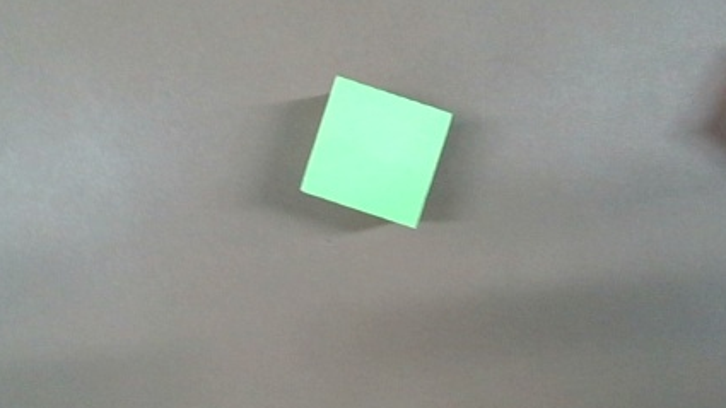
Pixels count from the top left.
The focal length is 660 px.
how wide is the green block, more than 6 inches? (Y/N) N
